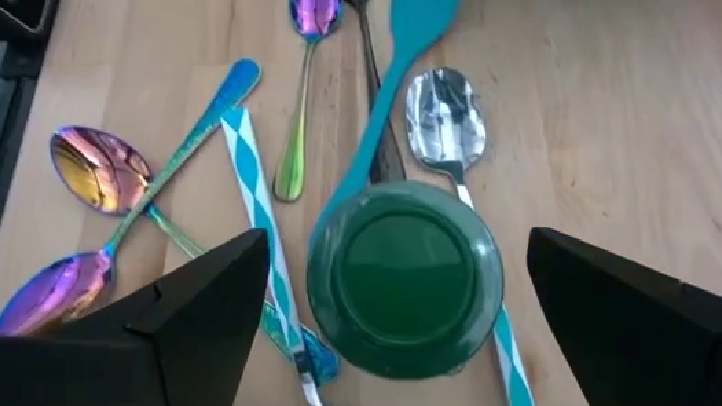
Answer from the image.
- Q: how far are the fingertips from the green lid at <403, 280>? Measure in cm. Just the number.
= 1.1
